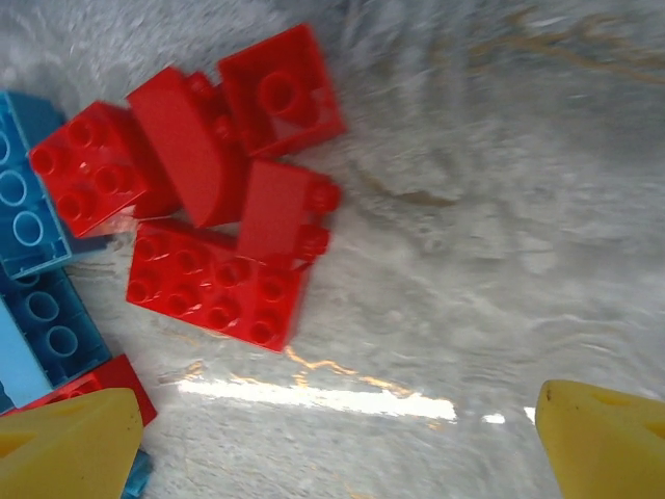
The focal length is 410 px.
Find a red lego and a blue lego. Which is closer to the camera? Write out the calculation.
Red lego: pixel (275, 82), depth ≈ 12.6 cm
Blue lego: pixel (37, 243), depth ≈ 15.1 cm
Compare the depths: 12.6 < 15.1
Closer: red lego
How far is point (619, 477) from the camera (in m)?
0.069
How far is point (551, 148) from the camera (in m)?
0.136
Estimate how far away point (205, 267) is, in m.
0.144
